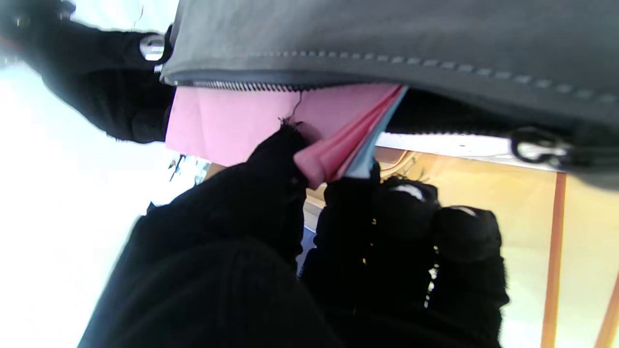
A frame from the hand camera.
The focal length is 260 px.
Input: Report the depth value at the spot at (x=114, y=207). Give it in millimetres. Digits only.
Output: 1056
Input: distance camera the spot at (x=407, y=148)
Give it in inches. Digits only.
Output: 22.3
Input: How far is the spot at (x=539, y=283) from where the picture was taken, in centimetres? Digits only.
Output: 34.3
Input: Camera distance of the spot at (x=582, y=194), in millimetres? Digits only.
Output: 365
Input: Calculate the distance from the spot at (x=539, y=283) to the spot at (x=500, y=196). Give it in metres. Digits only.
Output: 0.137
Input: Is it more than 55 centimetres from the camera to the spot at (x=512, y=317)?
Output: no
